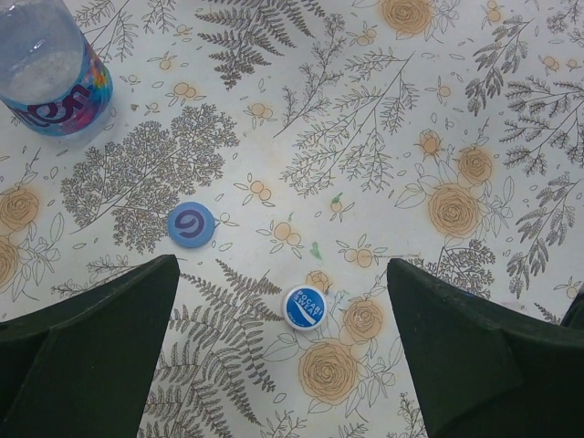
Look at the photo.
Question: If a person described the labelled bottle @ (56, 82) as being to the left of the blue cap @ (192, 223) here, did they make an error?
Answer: no

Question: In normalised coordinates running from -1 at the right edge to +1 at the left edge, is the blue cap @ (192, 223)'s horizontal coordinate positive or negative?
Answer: positive

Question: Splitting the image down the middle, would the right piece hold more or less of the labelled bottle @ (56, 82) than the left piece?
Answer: less

